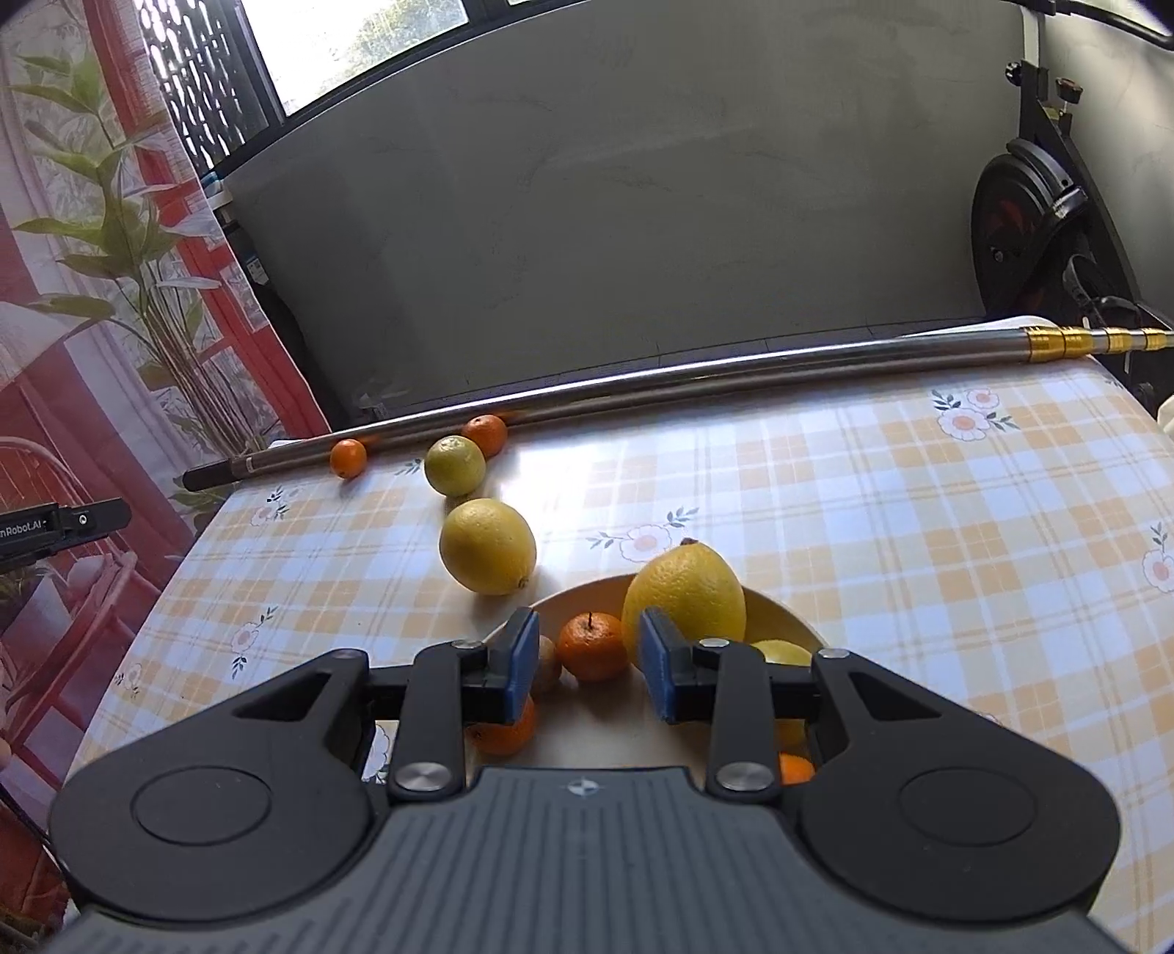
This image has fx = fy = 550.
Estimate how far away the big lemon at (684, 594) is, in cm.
24.1
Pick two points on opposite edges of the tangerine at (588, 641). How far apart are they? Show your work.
Real size ≈ 3.6 cm
Edges: (583, 611), (597, 682)
Apparent size = √((597 − 583)² + (682 − 611)²) = 72 px
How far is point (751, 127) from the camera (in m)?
1.04
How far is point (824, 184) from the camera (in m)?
1.09
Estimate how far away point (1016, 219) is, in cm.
76.3
